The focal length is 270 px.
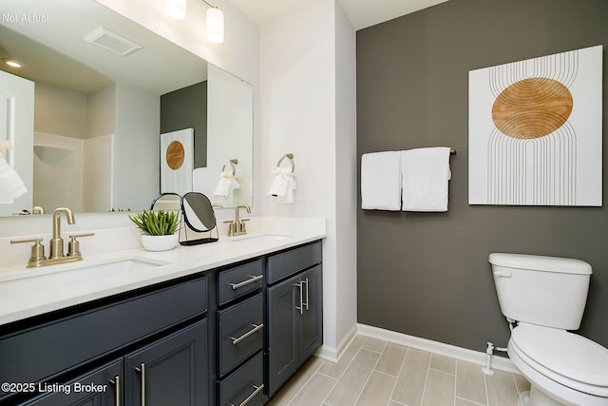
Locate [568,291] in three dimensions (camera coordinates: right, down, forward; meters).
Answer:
(1.38, 0.46, 1.40)

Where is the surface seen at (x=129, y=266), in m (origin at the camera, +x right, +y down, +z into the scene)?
(-0.77, 0.28, 1.18)

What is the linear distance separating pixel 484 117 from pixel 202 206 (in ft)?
6.18

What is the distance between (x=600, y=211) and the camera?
1.50 meters

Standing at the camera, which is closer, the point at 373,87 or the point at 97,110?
the point at 97,110

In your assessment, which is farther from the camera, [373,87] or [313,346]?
[373,87]

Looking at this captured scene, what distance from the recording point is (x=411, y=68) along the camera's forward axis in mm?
2010

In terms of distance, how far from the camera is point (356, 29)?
2.21 meters

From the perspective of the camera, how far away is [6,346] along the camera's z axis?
564 millimetres

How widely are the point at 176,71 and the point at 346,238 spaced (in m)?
1.54

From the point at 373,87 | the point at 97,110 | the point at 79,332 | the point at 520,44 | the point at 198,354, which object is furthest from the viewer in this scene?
the point at 373,87

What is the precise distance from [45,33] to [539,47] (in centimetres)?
254

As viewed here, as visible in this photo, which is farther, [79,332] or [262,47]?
[262,47]

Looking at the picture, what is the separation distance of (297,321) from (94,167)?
4.20ft

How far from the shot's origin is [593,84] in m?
1.49

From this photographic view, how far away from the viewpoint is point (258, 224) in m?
2.13

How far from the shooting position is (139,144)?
54.4 inches

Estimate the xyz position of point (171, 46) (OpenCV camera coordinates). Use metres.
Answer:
(-0.74, -0.88, 1.51)

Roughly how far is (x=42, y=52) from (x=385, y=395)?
7.43ft

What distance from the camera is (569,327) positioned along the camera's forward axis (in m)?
1.40

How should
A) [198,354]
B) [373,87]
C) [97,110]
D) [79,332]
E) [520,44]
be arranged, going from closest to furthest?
[79,332], [198,354], [97,110], [520,44], [373,87]

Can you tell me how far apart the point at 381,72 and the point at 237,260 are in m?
1.84

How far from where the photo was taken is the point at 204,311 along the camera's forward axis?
1001mm
